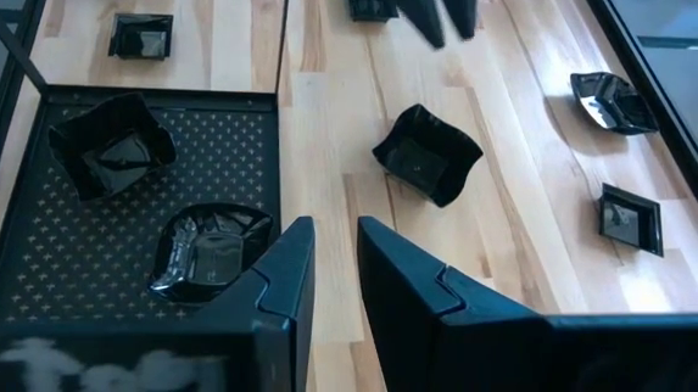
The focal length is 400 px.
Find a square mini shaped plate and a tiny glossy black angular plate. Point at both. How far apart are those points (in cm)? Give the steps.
Square mini shaped plate: pixel (629, 216), depth ≈ 41.5 cm
Tiny glossy black angular plate: pixel (141, 38), depth ≈ 43.0 cm
Offset across the image ≈ 55.6 cm
Depth offset = 43.0 - 41.5 = 1.5 cm
Distance = sqrt(offset across the image^2 + depth offset^2) = sqrt(55.6^2 + 1.5^2) = 55.6 cm
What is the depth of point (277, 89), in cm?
40.4
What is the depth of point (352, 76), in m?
0.457
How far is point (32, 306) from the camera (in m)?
0.310
